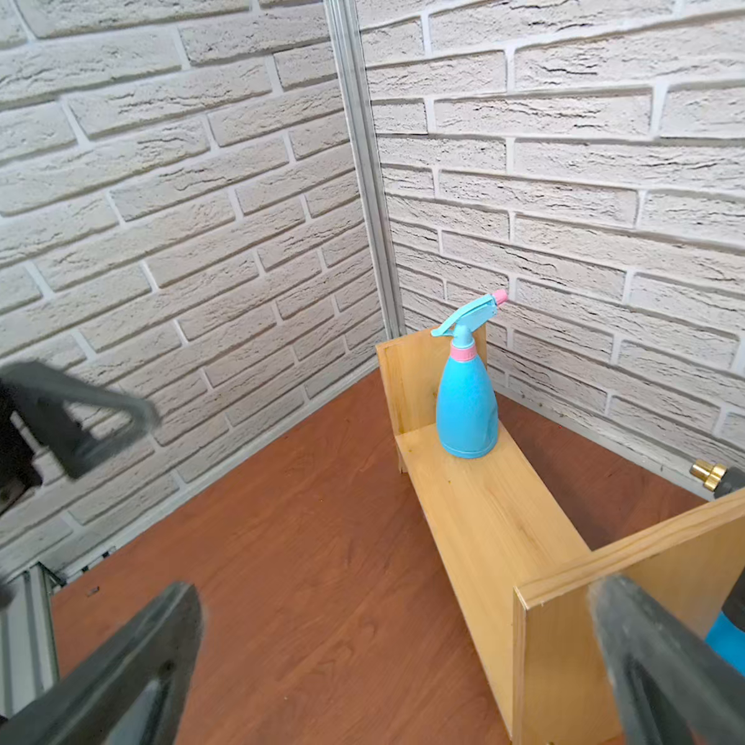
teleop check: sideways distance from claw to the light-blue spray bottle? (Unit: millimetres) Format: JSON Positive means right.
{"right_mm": 77}
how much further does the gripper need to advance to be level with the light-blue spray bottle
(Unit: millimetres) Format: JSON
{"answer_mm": 387}
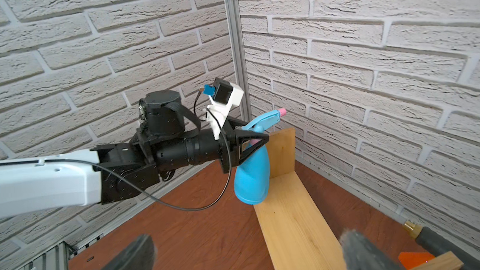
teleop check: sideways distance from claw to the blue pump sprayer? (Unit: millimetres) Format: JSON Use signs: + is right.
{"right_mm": 3}
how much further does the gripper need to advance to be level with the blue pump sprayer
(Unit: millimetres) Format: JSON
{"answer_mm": 279}
